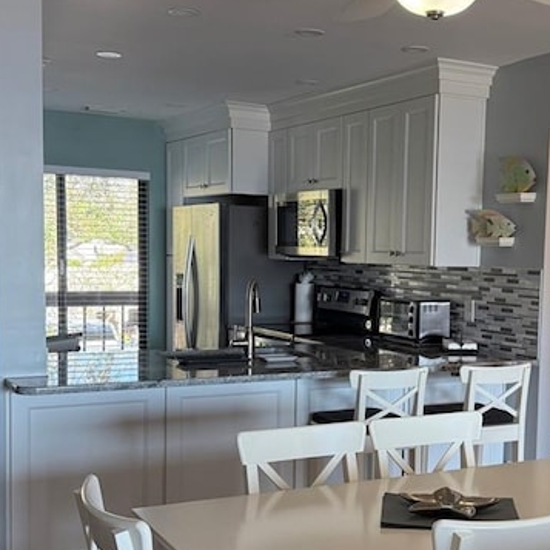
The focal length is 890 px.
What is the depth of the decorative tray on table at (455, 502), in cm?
246.1
